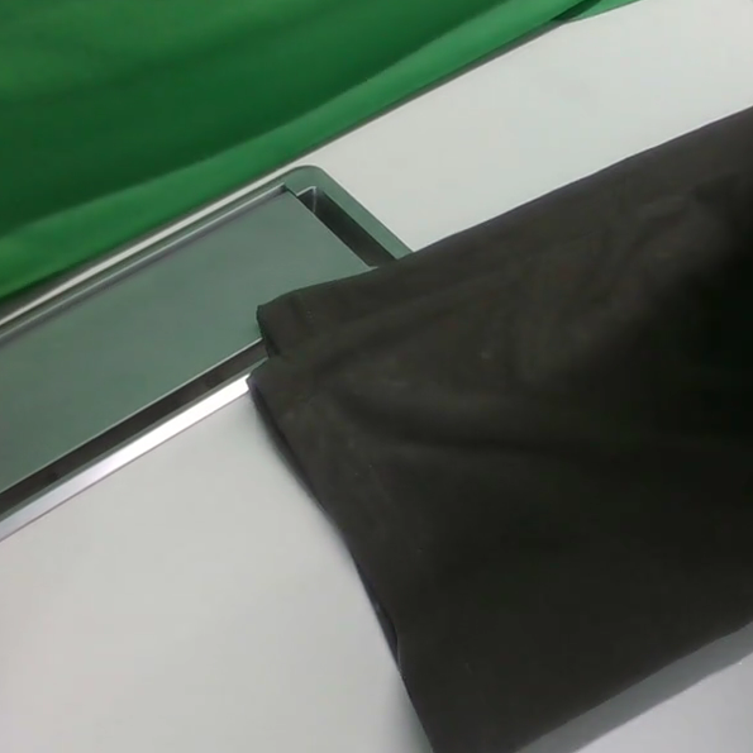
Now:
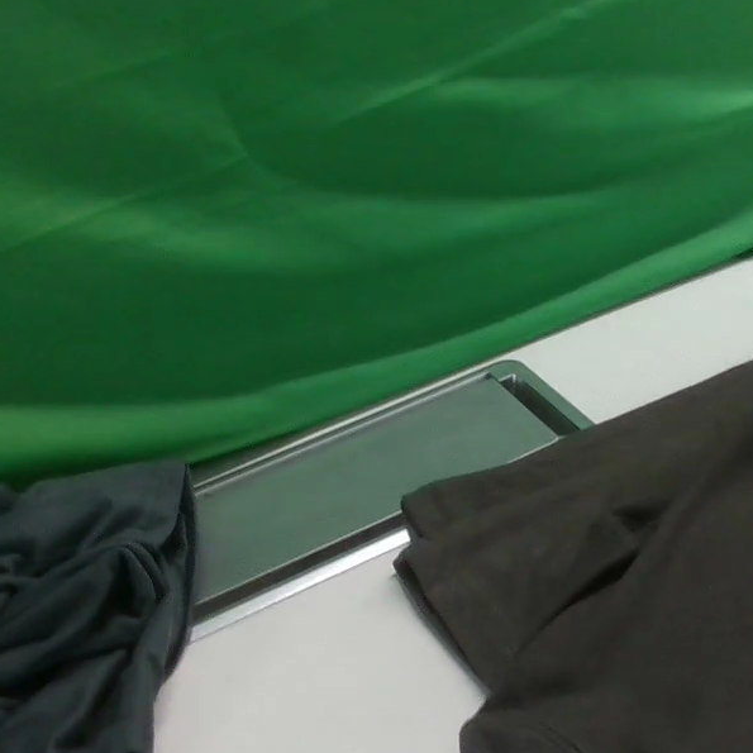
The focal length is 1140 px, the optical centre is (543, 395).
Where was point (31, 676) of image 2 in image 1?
out of view
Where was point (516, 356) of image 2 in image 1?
[314, 160]
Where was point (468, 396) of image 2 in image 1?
[263, 216]
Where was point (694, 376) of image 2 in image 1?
[515, 184]
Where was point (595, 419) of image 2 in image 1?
[410, 243]
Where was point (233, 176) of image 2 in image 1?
out of view
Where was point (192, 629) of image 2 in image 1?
out of view
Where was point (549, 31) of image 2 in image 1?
out of view
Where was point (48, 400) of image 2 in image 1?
out of view
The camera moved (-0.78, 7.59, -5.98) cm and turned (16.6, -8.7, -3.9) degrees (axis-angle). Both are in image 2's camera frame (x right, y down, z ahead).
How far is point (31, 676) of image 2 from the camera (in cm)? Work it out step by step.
In image 1: out of view, so can't triangulate
Depth: about 49.2 cm
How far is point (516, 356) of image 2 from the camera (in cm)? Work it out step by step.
In image 1: (314, 160)
Lens distortion: small
Without the rotation = (314, 160) rotated by (-16.6, 8.7, 3.9) degrees = (498, 487)
Parallax in y = 487 - 356 = 131 px
Pixels from centre = 487 - 395 = 92 px
Depth = (focal length * move down - pixels from centre * move ahead) / parallax = (1140 * 7.59 - 92 * (-5.98)) / 131 = (8652.6 - (-550.16)) / 131 = 9202.76 / 131 = 70.3 cm
